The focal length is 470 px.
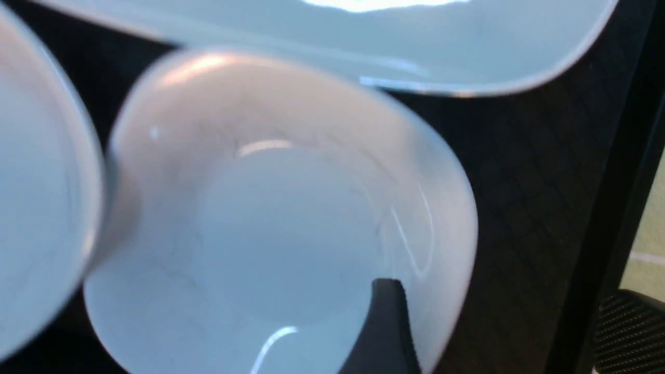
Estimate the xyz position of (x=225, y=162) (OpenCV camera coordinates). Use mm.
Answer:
(-38, -11, 165)

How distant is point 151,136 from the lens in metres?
0.157

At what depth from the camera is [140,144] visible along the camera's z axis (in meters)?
0.158

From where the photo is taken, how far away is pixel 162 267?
168 millimetres

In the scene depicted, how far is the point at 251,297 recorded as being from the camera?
0.560 ft

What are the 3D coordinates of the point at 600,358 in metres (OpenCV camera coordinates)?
(0.057, 0.036, 0.102)

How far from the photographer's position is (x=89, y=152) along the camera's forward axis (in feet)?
0.519

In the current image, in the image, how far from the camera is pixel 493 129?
0.156m

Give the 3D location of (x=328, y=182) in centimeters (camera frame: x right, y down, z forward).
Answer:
(-0.2, -0.4, 16.1)

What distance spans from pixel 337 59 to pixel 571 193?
0.292ft

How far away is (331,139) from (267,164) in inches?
0.98

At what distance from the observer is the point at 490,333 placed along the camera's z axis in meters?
0.162

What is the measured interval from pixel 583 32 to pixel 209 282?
148 millimetres

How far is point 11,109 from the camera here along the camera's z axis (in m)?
0.167

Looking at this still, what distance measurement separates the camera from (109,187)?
0.161 metres

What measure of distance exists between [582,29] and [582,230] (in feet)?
0.212

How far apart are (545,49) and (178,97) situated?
0.116 meters

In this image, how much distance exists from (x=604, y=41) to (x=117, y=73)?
166 mm
